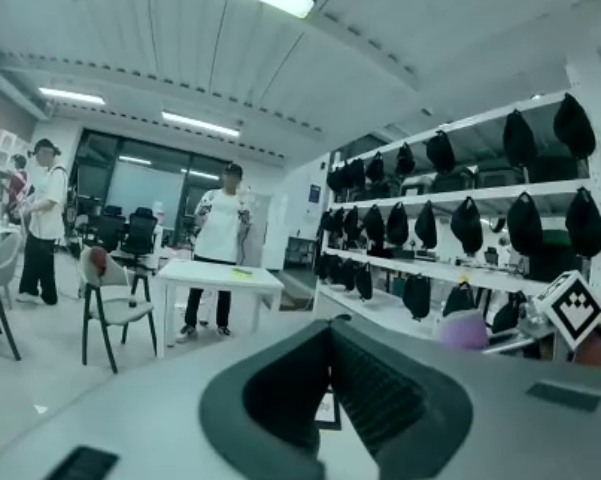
Compute the norm of the vector from pixel (476, 82) to pixel (425, 18). [feet] Answer: It comes to 2.4 feet.
Depth-wise, how much farther is pixel (142, 196) than pixel (476, 82) in feet? Answer: It's 8.8 feet deeper.
Distance of pixel (172, 318) from the lens in feet? Answer: Its depth is about 5.9 feet.
I want to know how far pixel (425, 18) is from the camera. [feet] Answer: Depth: 3.6 feet.
Find the distance between pixel (275, 267) and the camera. [feet] Answer: Somewhere near 15.9 feet.
I'd like the distance from the camera to pixel (495, 122). [feet] Answer: About 2.7 feet.
How far back from the lens is pixel (322, 117) in feet? Answer: I'd say 10.0 feet.
